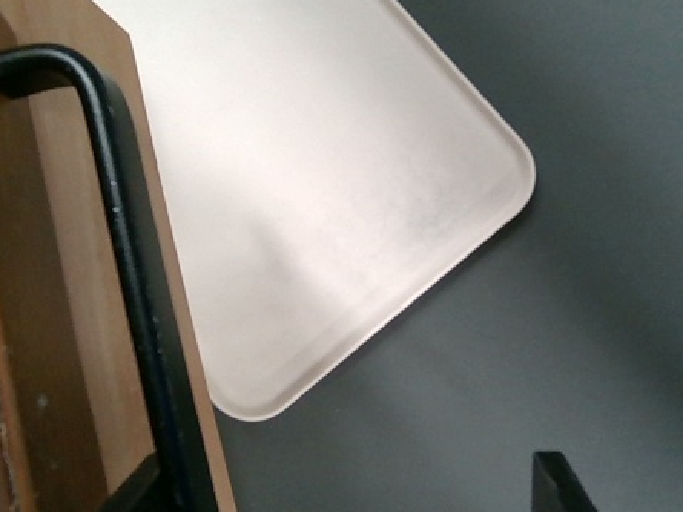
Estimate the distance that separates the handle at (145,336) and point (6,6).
11.1 cm
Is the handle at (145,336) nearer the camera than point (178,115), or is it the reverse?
the handle at (145,336)
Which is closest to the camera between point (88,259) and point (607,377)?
point (88,259)
